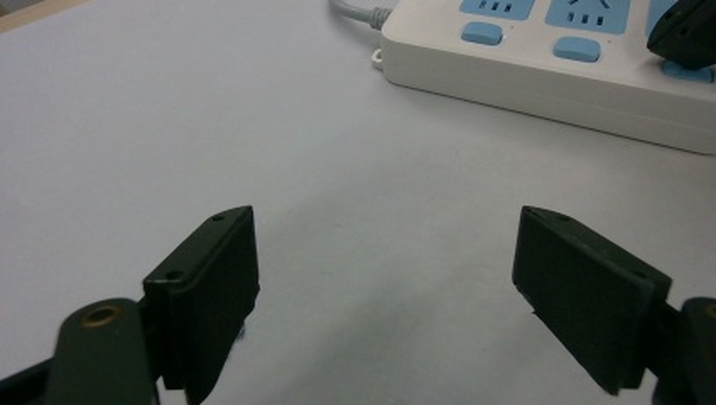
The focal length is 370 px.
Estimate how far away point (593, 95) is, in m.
0.157
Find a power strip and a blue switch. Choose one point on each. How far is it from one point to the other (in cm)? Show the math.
Power strip: at (551, 59), depth ≈ 16.0 cm
Blue switch: at (574, 48), depth ≈ 15.8 cm
Offset across the image ≈ 1.0 cm
Depth offset = 16.0 − 15.8 = 0.2 cm
Straight-line distance = √(offset across the image² + depth offset²) = √(1.0² + 0.2²) = 1.0 cm
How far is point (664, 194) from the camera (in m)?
0.150
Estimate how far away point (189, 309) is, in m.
0.063
